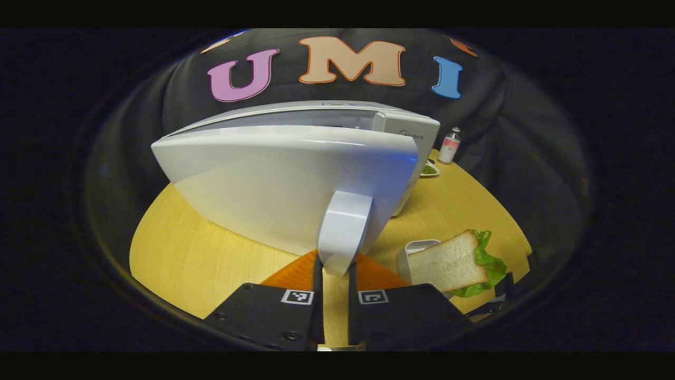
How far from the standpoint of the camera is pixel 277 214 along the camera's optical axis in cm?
14.9

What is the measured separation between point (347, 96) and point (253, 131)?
516 mm

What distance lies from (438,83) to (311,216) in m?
0.65

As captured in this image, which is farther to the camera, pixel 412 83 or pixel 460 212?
pixel 412 83

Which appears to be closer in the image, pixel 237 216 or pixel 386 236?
pixel 237 216

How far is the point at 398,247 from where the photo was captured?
0.27 metres

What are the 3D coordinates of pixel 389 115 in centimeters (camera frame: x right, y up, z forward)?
(5.4, 9.0, 15.1)

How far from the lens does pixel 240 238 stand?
271 millimetres

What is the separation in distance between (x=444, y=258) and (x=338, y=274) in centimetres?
14.2

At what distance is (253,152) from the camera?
9.8cm

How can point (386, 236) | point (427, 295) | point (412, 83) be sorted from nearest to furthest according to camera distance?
point (427, 295), point (386, 236), point (412, 83)

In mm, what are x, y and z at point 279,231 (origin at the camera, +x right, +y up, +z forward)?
(-66, -50, 179)

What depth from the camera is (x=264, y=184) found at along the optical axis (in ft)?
0.39

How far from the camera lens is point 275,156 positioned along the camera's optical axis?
0.10 meters

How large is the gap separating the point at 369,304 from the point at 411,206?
13.02 inches

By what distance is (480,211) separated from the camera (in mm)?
332

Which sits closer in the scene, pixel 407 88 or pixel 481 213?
pixel 481 213

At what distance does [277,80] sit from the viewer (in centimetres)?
41.3

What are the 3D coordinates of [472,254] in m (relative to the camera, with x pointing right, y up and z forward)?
(0.162, -0.084, 0.140)

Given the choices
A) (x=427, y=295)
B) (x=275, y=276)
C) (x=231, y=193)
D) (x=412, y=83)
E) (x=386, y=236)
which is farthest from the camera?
(x=412, y=83)

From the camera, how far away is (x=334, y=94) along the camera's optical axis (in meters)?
0.48

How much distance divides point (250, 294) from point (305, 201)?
8.3 centimetres

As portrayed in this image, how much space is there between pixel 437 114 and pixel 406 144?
0.61 metres
